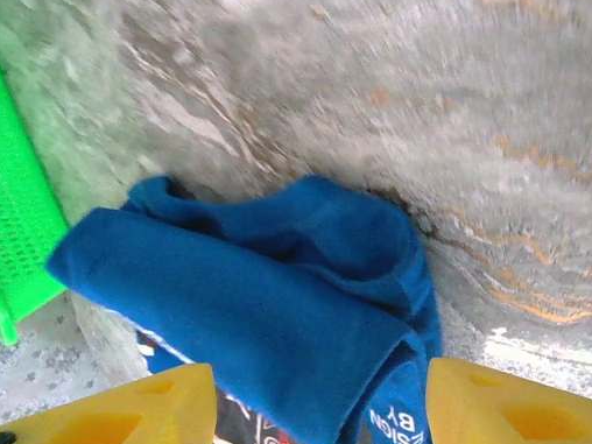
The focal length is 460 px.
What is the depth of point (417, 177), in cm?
16.3
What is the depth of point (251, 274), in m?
0.195
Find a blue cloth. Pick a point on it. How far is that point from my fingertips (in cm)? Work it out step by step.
Where the fingertips would meet: pixel (321, 382), depth ≈ 9.3 cm
Blue cloth: pixel (297, 290), depth ≈ 17.8 cm
Ahead = object depth - fingertip depth = 17.8 - 9.3 = 8.5 cm
Right of the fingertips ≈ -0.8 cm
Down from the fingertips ≈ -0.4 cm
Straight-line distance = √(ahead² + right² + down²) = √(8.5² + (-0.8)² + (-0.4)²) = 8.5 cm
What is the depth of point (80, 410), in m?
0.071
